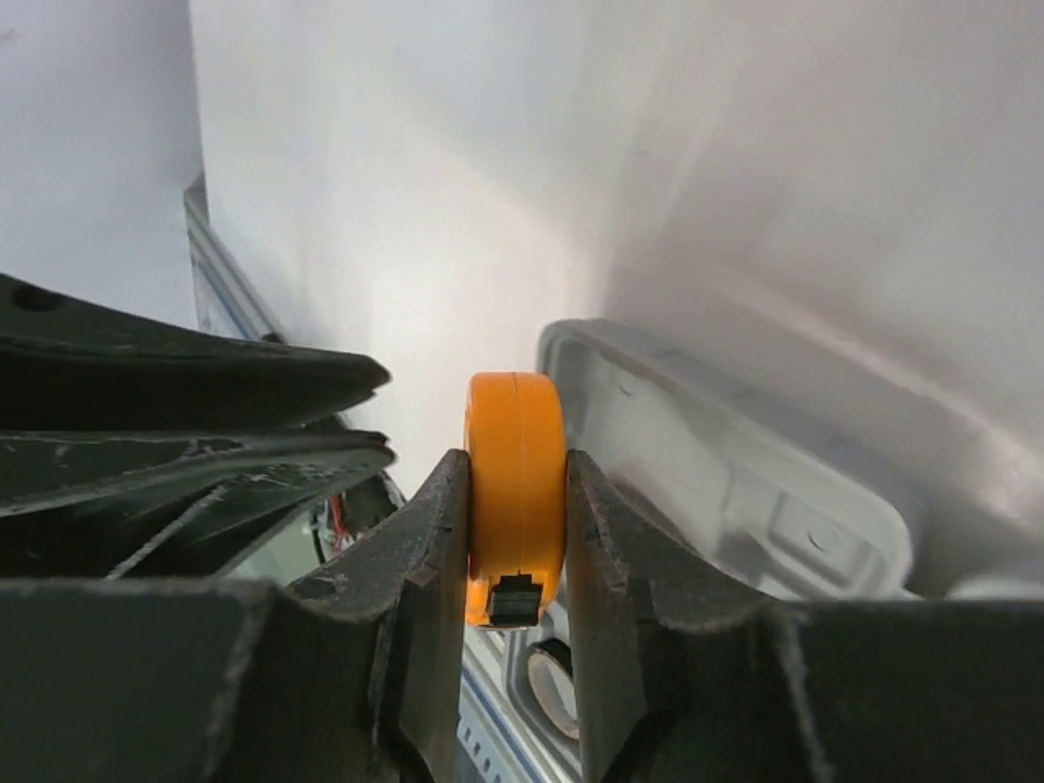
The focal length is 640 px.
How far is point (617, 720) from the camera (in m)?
0.071
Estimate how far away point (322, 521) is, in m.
0.492
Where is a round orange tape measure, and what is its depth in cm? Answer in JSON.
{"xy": [513, 424], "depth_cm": 13.9}
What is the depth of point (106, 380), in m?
0.149
